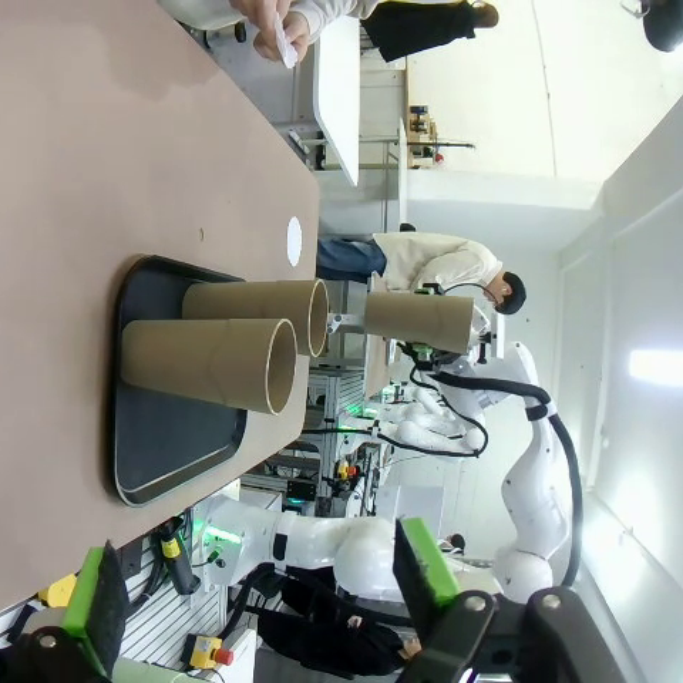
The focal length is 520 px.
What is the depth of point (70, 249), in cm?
41.0
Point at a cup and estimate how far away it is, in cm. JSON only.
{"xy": [238, 363], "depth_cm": 42.7}
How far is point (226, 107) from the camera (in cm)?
65.9
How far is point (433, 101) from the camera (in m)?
3.681
